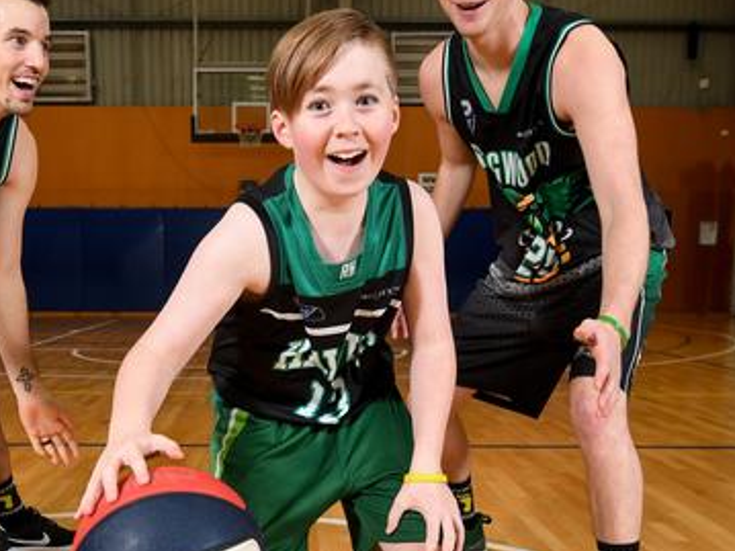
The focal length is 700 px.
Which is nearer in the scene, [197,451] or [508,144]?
[508,144]

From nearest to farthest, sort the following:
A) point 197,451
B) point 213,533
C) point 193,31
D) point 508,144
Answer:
point 213,533
point 508,144
point 197,451
point 193,31

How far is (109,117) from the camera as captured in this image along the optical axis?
1219cm

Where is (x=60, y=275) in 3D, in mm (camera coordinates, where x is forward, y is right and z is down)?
(12045, -5427, -3)

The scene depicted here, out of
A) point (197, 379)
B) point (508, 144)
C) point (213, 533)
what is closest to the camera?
point (213, 533)

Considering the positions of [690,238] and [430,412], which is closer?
[430,412]

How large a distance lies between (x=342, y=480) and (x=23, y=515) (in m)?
1.59

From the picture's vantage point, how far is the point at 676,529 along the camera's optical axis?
3.05 m

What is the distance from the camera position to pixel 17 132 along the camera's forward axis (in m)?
2.31

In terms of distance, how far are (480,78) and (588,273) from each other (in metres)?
0.70

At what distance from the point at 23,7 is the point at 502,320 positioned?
1.81m

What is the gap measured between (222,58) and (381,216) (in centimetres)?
1162

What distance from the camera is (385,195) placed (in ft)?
5.59

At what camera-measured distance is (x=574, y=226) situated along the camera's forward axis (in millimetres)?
2246

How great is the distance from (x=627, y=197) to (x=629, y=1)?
1273 centimetres

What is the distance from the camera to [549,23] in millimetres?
2053

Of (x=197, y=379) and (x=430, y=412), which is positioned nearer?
(x=430, y=412)

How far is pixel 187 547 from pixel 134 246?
11493 mm

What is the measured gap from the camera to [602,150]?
1.89 metres

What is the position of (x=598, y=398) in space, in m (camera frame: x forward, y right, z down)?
(1.66, 0.53, 0.28)

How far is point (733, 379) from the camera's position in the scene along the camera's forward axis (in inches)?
264

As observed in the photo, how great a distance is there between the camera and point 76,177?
12.3m

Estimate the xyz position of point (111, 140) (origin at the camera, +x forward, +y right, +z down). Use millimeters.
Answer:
(12234, -4606, -2431)
